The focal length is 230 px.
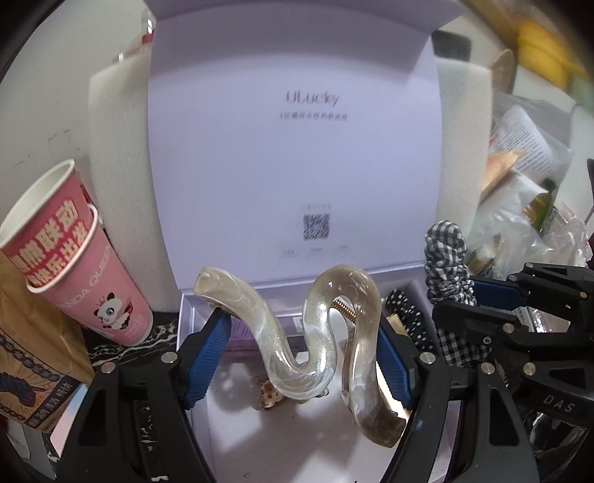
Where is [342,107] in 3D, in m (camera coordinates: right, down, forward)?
(0.031, -0.095, 0.127)

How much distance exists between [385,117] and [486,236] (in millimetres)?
174

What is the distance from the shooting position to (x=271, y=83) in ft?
0.376

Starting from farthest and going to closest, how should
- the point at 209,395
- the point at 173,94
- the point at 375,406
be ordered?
the point at 209,395
the point at 173,94
the point at 375,406

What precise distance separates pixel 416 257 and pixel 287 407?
0.176 meters

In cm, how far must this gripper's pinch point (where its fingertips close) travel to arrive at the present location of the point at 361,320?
4.8

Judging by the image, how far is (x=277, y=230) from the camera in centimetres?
15.7

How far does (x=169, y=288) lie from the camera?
0.619ft

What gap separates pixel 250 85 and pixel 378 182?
11.1 cm

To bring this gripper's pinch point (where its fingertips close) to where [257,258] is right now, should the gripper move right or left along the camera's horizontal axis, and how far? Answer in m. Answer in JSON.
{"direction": "left", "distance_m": 0.028}

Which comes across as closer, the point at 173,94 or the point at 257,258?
the point at 173,94

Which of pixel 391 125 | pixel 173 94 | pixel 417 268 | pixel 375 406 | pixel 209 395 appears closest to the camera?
pixel 375 406

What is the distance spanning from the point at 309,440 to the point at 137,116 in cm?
27.8

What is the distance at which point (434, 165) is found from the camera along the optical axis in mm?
153

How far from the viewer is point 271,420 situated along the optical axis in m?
0.151

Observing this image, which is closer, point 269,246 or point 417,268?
point 269,246

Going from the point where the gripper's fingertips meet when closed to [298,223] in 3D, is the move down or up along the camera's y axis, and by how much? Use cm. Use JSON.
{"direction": "up", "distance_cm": 5.4}

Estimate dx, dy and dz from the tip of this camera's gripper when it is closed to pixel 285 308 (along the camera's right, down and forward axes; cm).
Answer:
(-0.9, 1.8, 7.3)

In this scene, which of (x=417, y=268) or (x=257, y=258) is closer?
(x=257, y=258)

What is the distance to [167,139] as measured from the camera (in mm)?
117

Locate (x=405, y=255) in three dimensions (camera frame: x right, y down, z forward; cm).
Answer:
(9.8, 0.3, 18.7)

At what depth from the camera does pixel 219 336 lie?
3.72 inches

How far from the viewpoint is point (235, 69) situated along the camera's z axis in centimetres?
10.6

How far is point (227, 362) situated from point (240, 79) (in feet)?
0.730

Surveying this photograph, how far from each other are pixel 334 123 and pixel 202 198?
0.100 m

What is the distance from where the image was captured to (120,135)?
0.359 ft

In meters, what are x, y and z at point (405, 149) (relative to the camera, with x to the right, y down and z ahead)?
(0.083, -0.077, 0.145)
